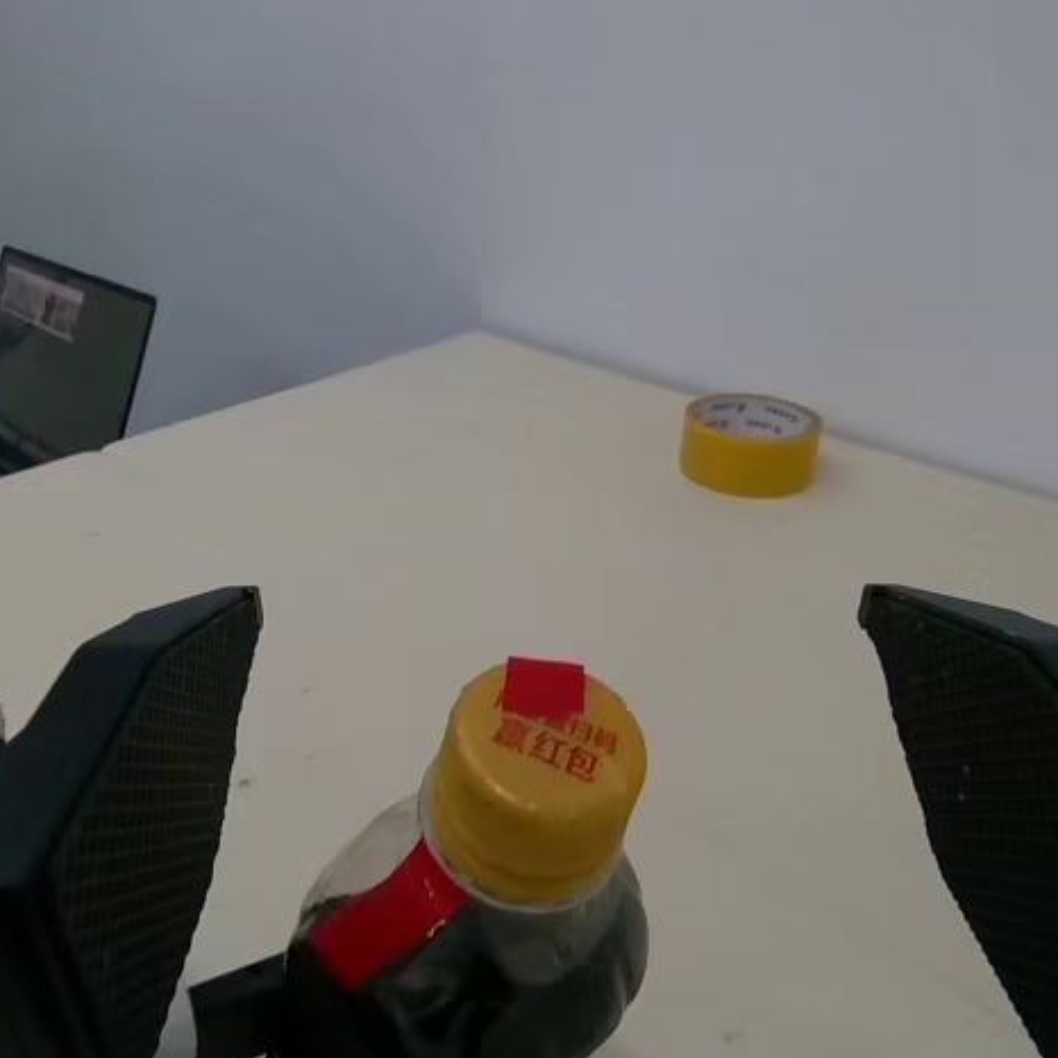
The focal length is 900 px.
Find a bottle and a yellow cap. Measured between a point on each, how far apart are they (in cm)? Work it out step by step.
Bottle: pixel (468, 938), depth ≈ 12.8 cm
Yellow cap: pixel (534, 795), depth ≈ 11.5 cm
Difference in the image plane ≈ 2.6 cm
Depth difference = 12.8 - 11.5 = 1.3 cm
Total distance = sqrt(difference in the image plane^2 + depth difference^2) = sqrt(2.6^2 + 1.3^2) = 2.9 cm
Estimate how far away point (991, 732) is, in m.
0.080
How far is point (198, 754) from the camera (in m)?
0.082
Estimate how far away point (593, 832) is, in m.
0.117
